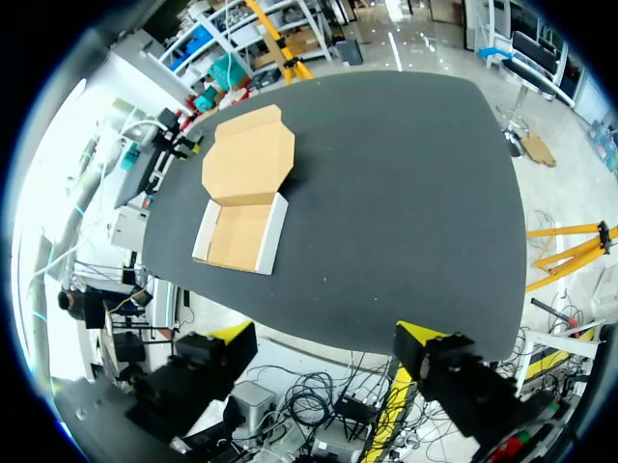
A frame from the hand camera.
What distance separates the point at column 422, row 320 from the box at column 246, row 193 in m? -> about 0.379 metres
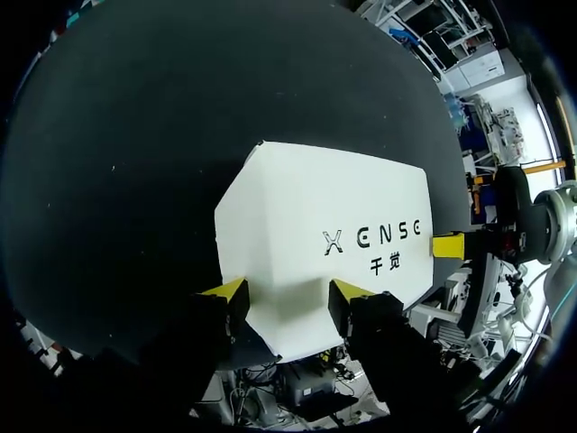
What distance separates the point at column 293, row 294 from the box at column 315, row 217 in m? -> about 0.046 metres
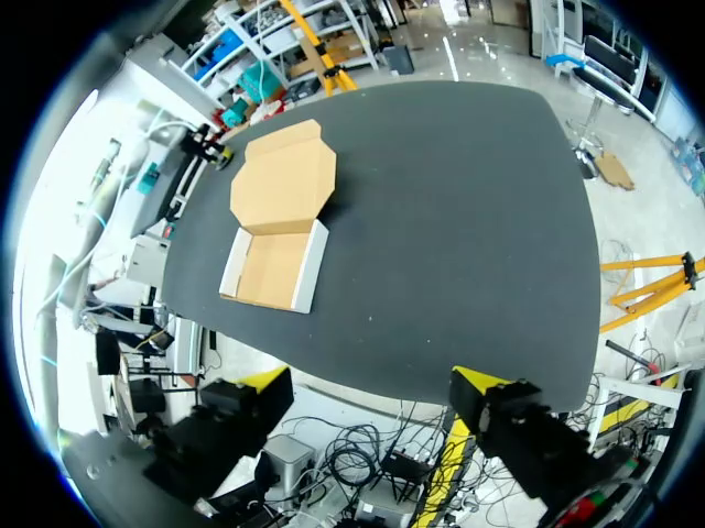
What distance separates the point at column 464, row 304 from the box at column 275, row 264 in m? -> about 0.323 metres
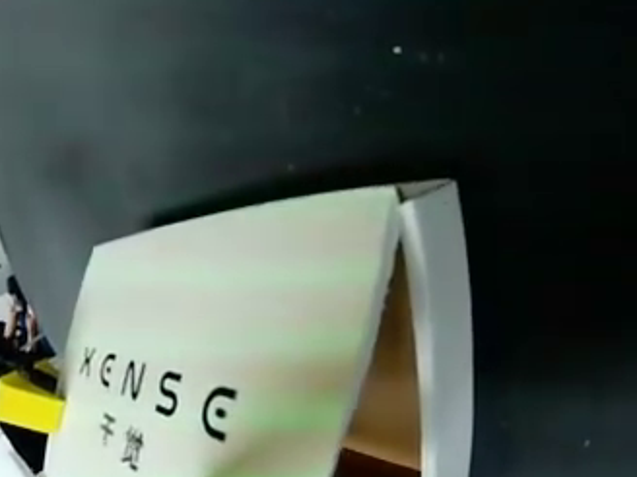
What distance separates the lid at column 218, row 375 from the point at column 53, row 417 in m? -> about 0.129 metres
